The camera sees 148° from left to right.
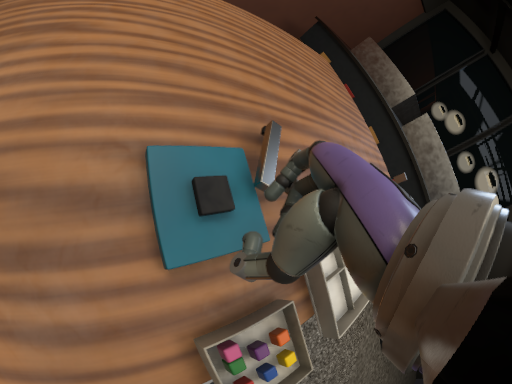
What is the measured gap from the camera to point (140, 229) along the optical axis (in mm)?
184

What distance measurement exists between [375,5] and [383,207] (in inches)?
189.48

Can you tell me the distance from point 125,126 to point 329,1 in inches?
160.50

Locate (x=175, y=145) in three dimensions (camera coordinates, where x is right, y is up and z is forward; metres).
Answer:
(-0.107, 0.062, 0.243)

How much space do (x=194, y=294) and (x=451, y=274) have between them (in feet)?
0.73

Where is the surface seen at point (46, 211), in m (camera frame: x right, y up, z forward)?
(-0.216, -0.020, 0.121)

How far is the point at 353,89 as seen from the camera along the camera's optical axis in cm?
185.4

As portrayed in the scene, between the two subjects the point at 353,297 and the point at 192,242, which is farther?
the point at 353,297

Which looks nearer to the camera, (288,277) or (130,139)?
(288,277)

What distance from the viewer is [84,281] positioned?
0.13m

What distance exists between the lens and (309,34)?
6.981 ft

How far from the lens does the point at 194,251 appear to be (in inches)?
7.67

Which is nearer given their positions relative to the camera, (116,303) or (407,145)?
(116,303)

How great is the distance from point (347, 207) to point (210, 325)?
208mm

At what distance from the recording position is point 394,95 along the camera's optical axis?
1.69 metres

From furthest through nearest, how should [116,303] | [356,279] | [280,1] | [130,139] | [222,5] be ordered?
[280,1]
[222,5]
[130,139]
[116,303]
[356,279]

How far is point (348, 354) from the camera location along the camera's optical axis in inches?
50.96

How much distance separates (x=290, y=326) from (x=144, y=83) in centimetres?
41.8

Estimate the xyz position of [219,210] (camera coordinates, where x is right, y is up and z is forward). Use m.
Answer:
(-0.040, -0.021, 0.217)

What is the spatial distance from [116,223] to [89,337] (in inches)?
5.04

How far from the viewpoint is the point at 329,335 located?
254 millimetres

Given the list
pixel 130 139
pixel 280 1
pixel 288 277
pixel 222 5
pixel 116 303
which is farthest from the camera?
pixel 280 1

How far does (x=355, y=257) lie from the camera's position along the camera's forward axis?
59 millimetres
